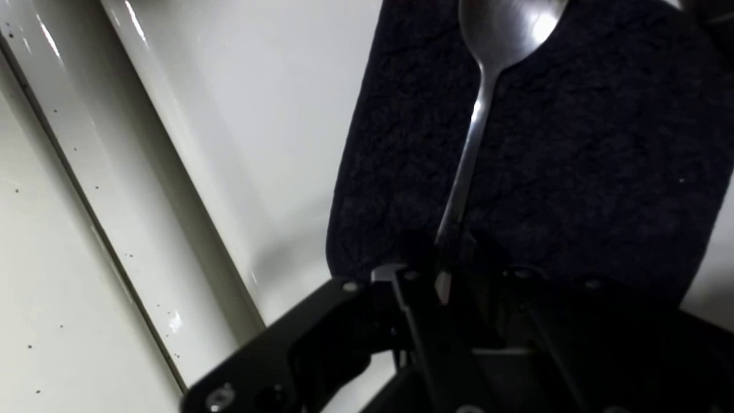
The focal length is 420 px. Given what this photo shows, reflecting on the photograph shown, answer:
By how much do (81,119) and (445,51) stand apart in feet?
0.484

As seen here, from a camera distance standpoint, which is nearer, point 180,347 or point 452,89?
point 452,89

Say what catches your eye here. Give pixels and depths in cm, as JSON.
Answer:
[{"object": "silver spoon", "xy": [510, 34], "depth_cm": 15.5}]

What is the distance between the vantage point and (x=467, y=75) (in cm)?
15.9

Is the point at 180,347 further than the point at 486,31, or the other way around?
the point at 180,347

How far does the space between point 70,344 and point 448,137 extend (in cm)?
17.6

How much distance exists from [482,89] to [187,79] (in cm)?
11.7

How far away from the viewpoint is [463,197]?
16.7 centimetres

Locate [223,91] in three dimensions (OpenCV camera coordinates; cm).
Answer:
(-5.9, -4.8, 17.0)

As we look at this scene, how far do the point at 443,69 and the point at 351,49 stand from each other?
0.037m

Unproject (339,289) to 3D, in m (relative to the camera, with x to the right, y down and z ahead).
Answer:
(-0.008, 0.022, 0.118)

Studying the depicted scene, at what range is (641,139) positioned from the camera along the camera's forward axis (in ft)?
0.536

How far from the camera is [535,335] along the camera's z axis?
103mm

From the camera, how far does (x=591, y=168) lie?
0.165 meters

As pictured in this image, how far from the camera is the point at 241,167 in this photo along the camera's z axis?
17.4cm

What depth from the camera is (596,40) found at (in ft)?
0.521

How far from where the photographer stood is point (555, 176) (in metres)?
0.165
